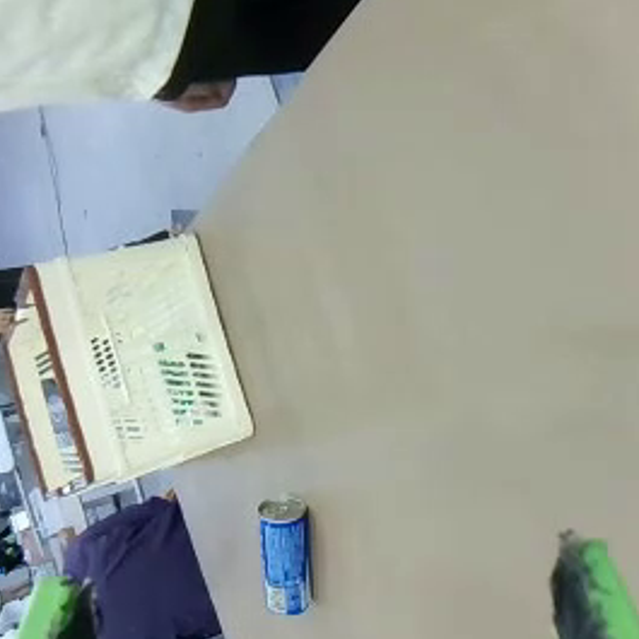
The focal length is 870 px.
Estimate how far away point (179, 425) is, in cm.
96.8
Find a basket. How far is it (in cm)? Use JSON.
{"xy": [126, 384], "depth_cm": 95.1}
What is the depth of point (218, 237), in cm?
96.9
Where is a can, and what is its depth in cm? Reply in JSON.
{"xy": [285, 519], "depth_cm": 90.4}
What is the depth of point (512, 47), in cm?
52.0
